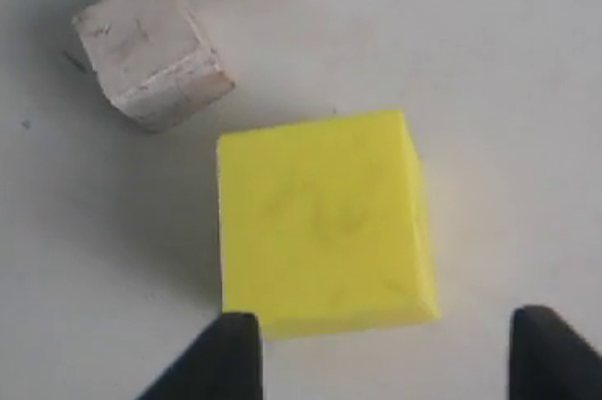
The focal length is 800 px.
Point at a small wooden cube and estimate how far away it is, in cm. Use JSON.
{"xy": [153, 57], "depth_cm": 29.1}
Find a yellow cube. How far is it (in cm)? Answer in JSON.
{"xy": [322, 198], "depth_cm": 24.1}
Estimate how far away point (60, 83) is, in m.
0.34
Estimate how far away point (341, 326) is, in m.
0.26
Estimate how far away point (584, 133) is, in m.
0.30
